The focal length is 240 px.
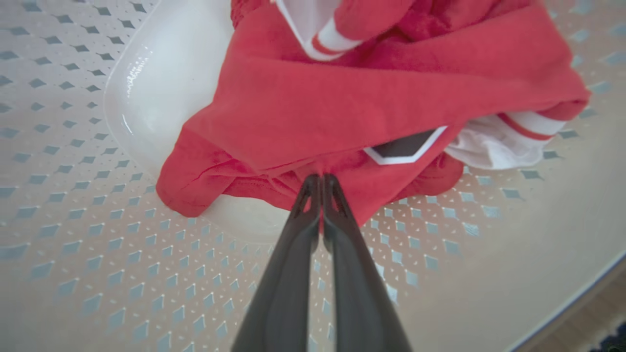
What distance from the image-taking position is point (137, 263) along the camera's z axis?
13.6 centimetres

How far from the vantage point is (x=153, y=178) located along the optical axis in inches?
6.83

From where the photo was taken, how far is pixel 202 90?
15.8cm

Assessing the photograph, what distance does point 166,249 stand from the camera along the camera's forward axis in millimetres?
155

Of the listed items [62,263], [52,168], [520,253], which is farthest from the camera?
[52,168]

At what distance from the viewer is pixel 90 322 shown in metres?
0.100

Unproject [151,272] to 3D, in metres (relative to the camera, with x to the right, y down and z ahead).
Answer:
(-0.097, 0.063, 0.139)

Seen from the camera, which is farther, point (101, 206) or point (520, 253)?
point (101, 206)

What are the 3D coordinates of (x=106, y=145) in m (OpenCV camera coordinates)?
(-0.138, -0.015, 0.153)

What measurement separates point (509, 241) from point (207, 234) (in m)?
0.184

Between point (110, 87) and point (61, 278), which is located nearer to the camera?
point (61, 278)

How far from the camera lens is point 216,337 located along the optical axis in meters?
0.133

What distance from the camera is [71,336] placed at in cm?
9.1

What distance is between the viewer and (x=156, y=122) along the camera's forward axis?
6.23 inches

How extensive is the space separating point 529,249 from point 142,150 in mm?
219

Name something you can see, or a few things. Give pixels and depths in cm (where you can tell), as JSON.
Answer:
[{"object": "basket floor", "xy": [97, 244], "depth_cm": 12.6}, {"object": "red clothing", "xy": [343, 97]}]

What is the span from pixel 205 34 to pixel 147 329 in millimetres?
169
